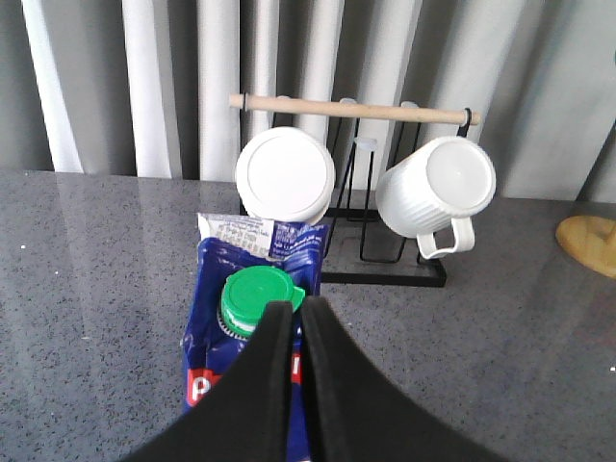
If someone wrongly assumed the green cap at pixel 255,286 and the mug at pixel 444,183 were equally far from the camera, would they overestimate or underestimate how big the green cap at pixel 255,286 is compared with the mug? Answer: Overestimate.
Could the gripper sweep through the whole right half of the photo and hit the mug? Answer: Yes.
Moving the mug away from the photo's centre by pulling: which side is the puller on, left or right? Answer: Right.
